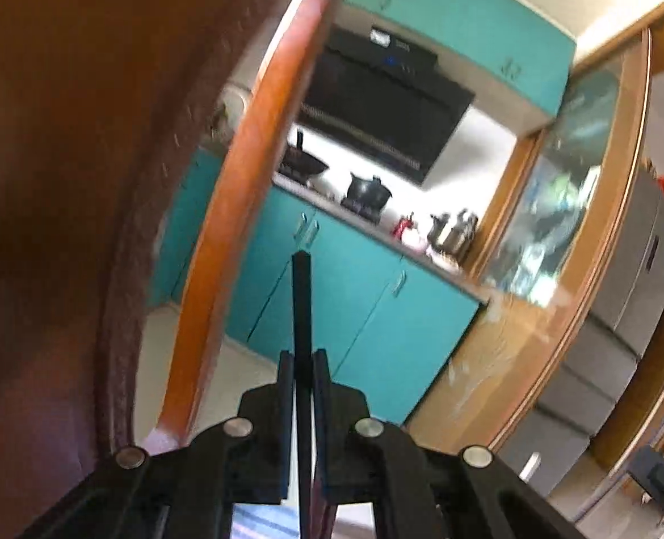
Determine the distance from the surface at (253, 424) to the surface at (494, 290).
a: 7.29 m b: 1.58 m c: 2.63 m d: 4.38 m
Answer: b
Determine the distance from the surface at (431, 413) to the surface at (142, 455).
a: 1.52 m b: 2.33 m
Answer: a
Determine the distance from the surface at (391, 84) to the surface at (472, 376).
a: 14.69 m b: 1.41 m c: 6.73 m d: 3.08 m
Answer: b
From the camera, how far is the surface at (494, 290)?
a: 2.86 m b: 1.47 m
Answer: b
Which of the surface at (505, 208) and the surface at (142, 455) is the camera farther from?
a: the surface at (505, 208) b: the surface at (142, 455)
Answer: a
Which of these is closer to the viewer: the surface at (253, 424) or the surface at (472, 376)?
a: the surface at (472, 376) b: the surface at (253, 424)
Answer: b
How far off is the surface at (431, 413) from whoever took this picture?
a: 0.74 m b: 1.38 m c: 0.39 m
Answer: b
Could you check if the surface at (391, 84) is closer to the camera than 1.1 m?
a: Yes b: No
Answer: b
